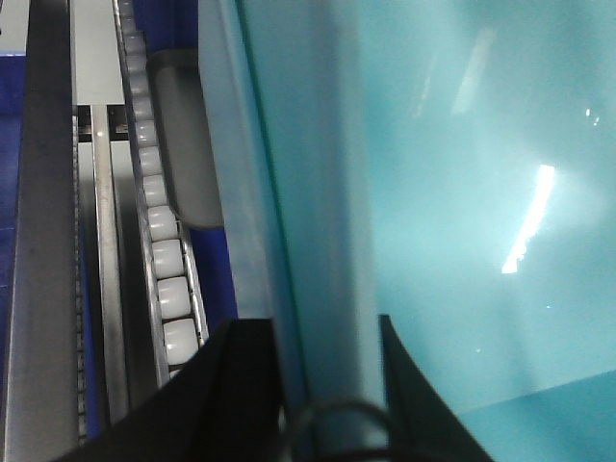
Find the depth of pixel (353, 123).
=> roughly 6.4 centimetres
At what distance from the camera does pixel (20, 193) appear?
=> roughly 36.8 centimetres
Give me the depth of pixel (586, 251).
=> roughly 23.0 centimetres
